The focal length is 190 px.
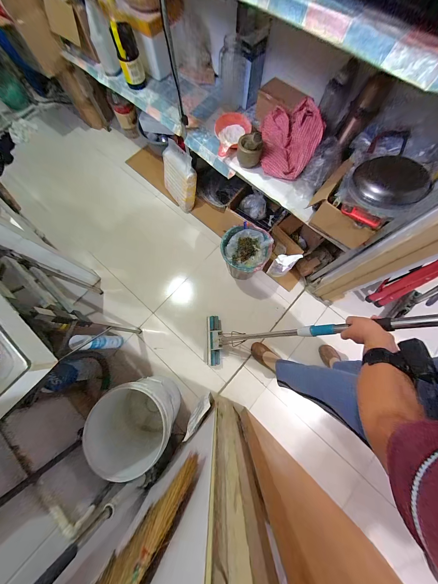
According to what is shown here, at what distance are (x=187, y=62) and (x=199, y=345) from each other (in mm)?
1537

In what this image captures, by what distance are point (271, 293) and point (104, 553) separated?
1220mm

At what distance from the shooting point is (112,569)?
0.430 meters

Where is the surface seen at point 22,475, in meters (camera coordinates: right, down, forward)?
(-0.573, 0.534, 0.567)

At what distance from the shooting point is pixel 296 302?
1180 mm

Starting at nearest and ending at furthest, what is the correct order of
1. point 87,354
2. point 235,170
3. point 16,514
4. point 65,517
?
point 16,514, point 65,517, point 235,170, point 87,354

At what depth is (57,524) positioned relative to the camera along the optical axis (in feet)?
1.789

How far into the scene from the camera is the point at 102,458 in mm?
741

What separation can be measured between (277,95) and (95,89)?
46.84 inches

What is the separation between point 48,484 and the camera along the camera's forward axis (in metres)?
0.598

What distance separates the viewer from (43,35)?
1.055m

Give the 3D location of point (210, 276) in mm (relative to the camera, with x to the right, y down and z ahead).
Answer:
(-52, -104, 1270)

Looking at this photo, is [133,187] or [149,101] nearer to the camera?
[149,101]

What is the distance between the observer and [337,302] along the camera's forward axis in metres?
1.233

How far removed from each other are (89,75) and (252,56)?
40.22 inches

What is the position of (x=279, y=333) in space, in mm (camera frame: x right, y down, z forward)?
(218, 148, 699)

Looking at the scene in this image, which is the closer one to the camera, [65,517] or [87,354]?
[65,517]

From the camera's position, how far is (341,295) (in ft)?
3.421

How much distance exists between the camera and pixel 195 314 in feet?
3.911

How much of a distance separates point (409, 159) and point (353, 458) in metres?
1.269

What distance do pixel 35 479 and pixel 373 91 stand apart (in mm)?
1726

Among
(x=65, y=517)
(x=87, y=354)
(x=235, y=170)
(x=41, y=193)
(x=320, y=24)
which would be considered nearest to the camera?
(x=320, y=24)

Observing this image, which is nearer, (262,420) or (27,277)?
(27,277)
